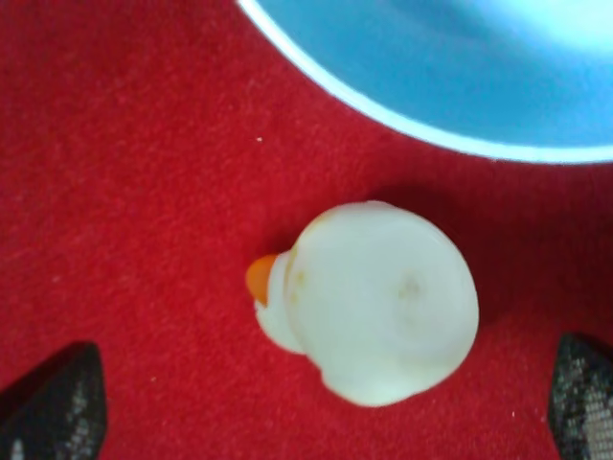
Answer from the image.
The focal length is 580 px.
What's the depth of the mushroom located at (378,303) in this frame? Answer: 11.9 cm
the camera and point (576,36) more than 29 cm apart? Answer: no
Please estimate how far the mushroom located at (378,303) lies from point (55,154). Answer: 9.8 cm
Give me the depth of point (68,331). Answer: 17.6 cm
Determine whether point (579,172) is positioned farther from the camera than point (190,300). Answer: no
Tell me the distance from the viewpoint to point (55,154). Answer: 15.9 cm
